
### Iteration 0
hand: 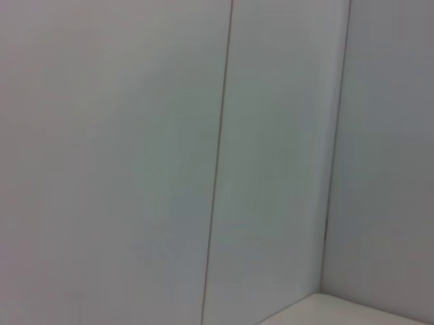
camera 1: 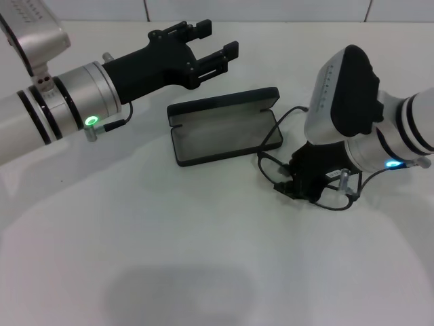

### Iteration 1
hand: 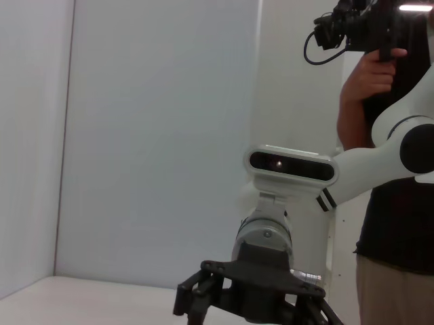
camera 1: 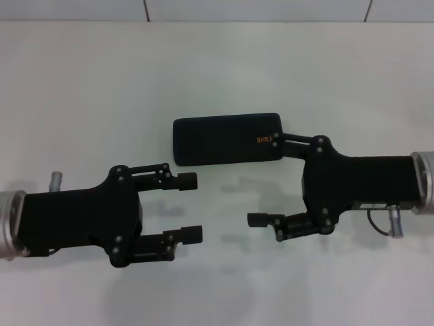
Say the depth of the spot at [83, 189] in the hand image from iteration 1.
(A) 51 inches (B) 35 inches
B

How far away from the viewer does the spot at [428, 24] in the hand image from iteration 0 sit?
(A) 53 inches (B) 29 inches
B

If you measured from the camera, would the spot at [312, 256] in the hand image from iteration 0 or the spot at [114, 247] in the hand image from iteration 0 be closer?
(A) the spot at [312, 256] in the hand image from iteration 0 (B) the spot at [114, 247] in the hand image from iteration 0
B

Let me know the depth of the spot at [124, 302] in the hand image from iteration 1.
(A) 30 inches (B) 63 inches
A

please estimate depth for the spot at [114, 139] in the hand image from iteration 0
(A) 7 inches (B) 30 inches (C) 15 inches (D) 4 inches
C

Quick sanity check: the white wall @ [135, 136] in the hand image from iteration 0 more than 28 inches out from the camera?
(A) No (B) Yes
A

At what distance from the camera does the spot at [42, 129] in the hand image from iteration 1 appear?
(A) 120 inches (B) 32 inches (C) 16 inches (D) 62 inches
B

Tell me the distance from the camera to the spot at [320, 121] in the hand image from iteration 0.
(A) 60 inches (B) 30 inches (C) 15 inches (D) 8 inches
B

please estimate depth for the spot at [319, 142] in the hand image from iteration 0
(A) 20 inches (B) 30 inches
B

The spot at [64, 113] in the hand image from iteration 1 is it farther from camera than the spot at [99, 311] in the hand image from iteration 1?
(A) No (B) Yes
B

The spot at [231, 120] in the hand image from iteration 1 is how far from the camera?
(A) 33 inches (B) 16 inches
A

